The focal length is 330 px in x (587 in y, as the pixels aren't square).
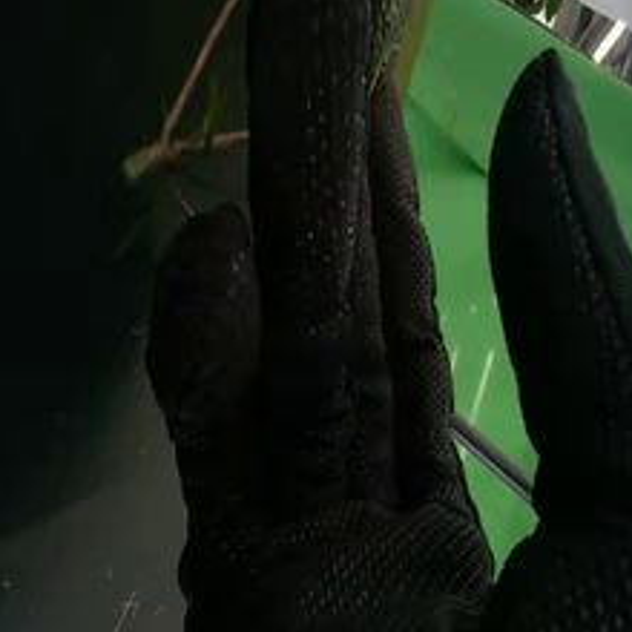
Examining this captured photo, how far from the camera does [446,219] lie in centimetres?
118.9

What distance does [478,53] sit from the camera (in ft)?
3.759

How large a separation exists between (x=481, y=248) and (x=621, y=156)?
45.9cm

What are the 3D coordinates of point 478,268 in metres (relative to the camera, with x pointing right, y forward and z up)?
(0.596, 1.174, 0.098)

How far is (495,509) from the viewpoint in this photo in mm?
1164

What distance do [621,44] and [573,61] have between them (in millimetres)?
2029

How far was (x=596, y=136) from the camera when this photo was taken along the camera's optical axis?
1062 mm

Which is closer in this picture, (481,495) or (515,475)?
(515,475)

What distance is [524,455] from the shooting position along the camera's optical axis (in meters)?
1.149

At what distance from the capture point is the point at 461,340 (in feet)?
3.899

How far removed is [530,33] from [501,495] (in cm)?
93.0

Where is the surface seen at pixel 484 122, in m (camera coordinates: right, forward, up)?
(0.603, 1.144, 0.392)

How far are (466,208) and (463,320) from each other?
0.760 ft

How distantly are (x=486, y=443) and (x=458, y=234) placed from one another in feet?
2.803

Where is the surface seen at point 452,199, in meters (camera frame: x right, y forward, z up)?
(0.505, 1.185, 0.242)

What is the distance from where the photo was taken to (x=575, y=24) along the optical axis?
240.4 cm

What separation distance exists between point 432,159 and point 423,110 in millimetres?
115

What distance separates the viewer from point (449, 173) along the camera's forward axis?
1.188 meters

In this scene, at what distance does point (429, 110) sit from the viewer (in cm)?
120.8
